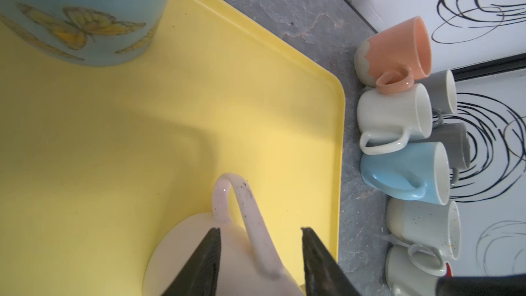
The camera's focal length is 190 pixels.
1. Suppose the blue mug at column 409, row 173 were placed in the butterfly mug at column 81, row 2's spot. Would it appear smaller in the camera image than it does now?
No
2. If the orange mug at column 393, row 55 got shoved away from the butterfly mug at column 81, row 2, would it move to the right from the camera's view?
Yes
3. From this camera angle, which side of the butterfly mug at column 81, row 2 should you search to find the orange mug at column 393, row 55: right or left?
Right
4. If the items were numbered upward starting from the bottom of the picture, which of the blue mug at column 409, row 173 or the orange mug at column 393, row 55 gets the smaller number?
The blue mug
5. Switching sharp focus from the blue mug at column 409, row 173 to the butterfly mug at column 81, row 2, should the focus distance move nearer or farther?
Nearer
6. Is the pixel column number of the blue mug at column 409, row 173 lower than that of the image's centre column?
No
